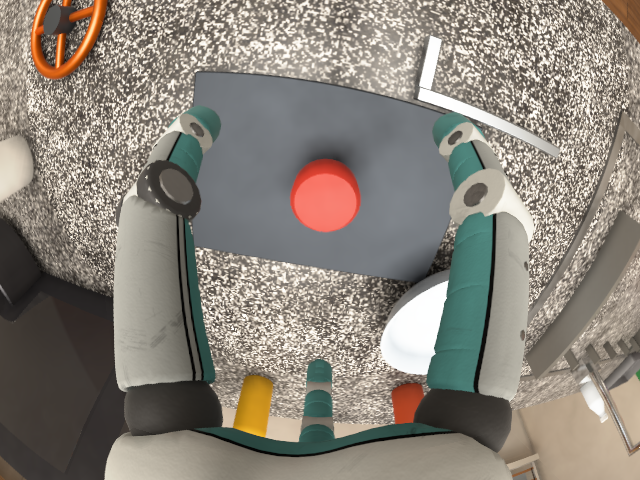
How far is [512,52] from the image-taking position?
0.578 feet

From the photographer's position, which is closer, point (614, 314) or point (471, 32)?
point (471, 32)

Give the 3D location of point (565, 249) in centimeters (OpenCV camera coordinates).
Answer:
(34.9, 1.4, 28.5)

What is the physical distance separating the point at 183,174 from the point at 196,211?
0.011 meters

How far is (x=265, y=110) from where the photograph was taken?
210 mm

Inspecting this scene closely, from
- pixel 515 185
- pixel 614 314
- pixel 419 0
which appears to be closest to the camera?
pixel 419 0

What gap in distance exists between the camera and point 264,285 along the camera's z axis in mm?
322

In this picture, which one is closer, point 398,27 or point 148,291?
point 148,291

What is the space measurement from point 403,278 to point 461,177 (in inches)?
9.42

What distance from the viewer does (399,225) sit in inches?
10.29

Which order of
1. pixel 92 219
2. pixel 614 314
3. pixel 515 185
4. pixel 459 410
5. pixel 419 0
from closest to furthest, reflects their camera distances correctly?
pixel 459 410
pixel 419 0
pixel 515 185
pixel 92 219
pixel 614 314

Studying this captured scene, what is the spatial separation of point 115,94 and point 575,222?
0.578 meters

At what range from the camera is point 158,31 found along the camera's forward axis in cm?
17.7

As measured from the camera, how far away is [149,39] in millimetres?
180

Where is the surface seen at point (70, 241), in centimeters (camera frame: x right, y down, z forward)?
(-38.0, 0.2, 30.2)

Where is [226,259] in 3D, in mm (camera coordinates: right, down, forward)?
(-107, 22, 305)

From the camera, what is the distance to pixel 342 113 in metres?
0.210

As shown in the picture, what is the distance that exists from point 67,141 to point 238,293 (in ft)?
0.990

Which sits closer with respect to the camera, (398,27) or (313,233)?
(398,27)

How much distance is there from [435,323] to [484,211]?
334 millimetres

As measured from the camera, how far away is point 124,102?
0.211 m

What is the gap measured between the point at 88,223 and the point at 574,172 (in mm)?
631

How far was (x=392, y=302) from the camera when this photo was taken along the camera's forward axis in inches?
13.05
